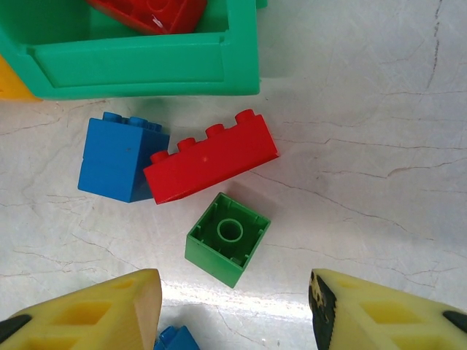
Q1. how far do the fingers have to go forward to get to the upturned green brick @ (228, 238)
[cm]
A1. 5.4 cm.

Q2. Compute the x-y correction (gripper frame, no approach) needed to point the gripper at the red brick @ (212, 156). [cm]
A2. Left 1.0 cm; up 2.2 cm.

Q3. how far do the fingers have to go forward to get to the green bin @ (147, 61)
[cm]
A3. 7.1 cm.

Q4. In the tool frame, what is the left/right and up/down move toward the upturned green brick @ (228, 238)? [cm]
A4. Left 0.3 cm; down 2.4 cm.

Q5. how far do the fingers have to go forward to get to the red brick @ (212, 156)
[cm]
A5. 5.5 cm.

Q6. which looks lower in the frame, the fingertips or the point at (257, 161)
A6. The fingertips.

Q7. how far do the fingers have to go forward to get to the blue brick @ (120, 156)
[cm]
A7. 6.4 cm.

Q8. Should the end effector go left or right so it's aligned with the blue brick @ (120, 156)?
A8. Left.

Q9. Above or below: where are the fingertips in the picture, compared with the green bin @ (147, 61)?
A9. Below.

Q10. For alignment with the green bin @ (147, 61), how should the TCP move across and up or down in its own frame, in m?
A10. Left 0.039 m; up 0.062 m.

